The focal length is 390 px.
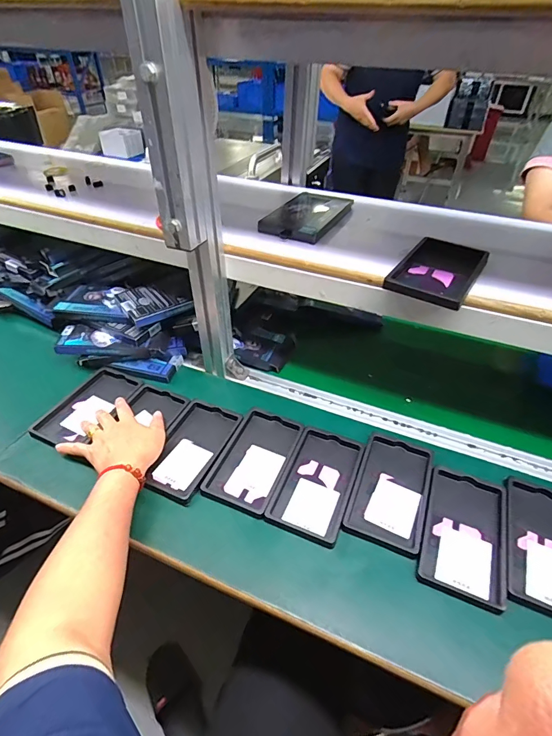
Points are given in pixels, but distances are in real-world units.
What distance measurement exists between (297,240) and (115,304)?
35.3cm

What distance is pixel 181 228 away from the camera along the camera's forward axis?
486 millimetres

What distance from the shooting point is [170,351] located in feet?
2.323

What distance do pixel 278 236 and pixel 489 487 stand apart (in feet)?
1.500

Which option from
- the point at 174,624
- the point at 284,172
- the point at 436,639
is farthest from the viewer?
the point at 174,624

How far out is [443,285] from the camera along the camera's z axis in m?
0.493

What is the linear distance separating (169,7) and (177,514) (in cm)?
54.6

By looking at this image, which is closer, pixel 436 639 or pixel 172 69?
pixel 172 69

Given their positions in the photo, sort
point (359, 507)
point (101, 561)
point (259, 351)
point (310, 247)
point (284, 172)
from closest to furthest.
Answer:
point (101, 561), point (359, 507), point (310, 247), point (259, 351), point (284, 172)

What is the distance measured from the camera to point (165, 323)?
705mm

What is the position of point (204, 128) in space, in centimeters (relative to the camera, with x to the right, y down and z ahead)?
(-8.5, -28.5, 46.5)

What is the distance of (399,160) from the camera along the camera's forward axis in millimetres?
1958

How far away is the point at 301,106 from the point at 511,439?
2.201 ft

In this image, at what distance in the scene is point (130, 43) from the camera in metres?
0.379

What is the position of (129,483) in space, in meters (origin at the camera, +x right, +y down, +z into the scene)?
(-0.176, 0.139, 0.472)

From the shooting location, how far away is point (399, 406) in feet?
2.128

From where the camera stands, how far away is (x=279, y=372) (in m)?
0.698

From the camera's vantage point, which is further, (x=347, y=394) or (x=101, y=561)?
(x=347, y=394)

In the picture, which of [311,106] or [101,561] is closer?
[101,561]

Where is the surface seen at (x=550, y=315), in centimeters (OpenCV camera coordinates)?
(31.4, -6.0, 44.8)

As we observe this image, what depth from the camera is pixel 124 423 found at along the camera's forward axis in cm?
56.7

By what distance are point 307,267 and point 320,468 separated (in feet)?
0.923

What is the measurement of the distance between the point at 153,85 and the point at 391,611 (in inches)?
24.63
